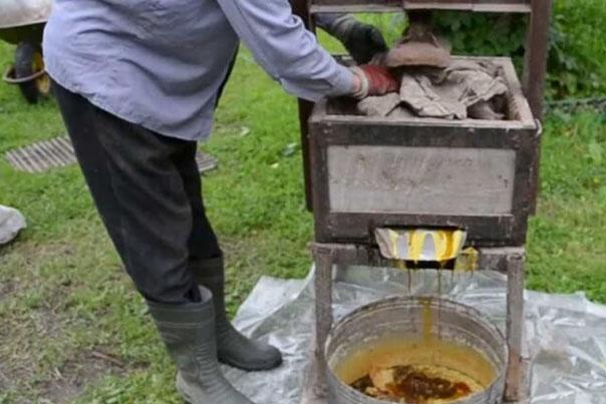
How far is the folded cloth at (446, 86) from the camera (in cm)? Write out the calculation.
Edges: (400, 89), (508, 90)
Physical size ~ 28.6 cm
Size in the image = sqrt((508 - 400)**2 + (90 - 89)**2) = 108 px
Focal length ~ 930 px
Depth = focal length * physical size / size in the image = 930 * 28.6 / 108 = 246.3 cm
